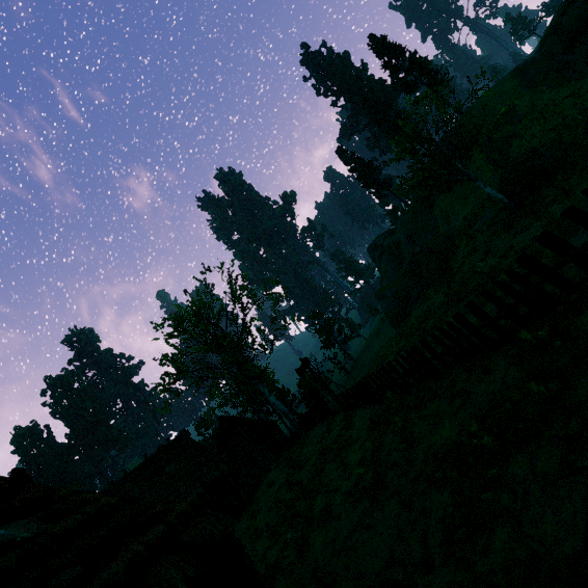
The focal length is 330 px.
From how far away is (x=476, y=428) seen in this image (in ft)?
22.4

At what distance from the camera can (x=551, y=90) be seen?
2900 centimetres

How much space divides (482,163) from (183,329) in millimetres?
33977

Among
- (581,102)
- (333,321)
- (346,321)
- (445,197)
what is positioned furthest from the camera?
(346,321)

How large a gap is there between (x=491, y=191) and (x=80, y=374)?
286 feet

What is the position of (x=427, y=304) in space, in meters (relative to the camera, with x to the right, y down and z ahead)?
(13.18, 1.08, 32.43)

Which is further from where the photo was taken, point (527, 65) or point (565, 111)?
point (527, 65)

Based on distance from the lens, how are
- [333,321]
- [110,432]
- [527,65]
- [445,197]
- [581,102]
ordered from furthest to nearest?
[110,432] > [333,321] > [445,197] > [527,65] > [581,102]

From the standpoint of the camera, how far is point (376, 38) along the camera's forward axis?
1696 inches

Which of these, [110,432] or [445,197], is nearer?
[445,197]

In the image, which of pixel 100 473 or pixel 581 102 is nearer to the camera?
pixel 581 102

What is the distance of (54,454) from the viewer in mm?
69047

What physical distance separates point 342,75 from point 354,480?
77.6 metres

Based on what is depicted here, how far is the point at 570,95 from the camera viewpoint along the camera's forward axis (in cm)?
2701

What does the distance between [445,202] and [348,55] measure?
45.9 m

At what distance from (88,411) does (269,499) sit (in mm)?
71818

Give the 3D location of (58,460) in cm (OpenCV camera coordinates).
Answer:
(-4795, 3413, 6872)

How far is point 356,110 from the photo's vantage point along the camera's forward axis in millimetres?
70383

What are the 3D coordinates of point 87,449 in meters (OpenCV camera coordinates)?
(-43.47, 32.91, 71.03)

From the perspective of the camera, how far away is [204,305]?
25966 mm

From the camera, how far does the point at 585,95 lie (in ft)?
83.6

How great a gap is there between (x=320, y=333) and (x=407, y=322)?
82.2 feet

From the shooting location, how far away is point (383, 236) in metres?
54.8
